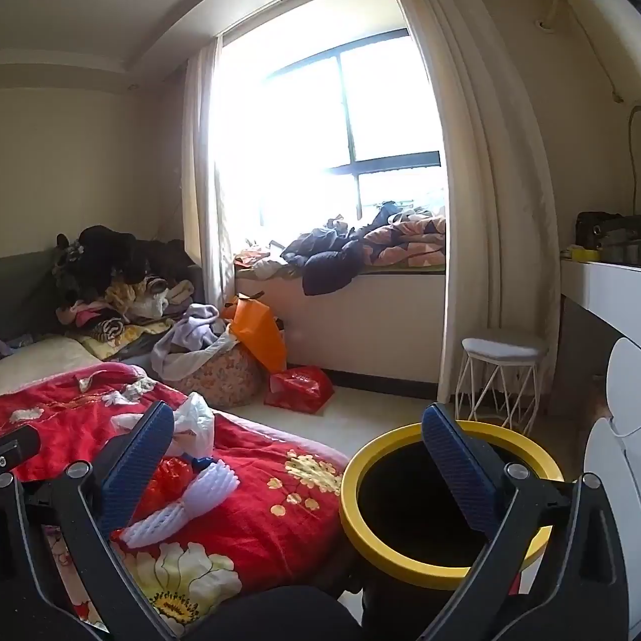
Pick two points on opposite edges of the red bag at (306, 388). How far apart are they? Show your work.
True span: about 34.7 cm
Opposite edges: (269, 381), (332, 394)
Span in the image = sqrt((332 - 269)^2 + (394 - 381)^2) = 64 px
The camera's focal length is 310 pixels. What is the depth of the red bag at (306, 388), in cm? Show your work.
Distance from the camera = focal length * true span / span in the image = 310 * 34.7 / 64 = 168.1 cm
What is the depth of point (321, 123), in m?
2.158
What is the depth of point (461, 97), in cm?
92.7
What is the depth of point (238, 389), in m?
1.592
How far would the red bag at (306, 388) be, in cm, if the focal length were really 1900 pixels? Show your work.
Distance from the camera = focal length * true span / span in the image = 1900 * 34.7 / 64 = 1030.2 cm
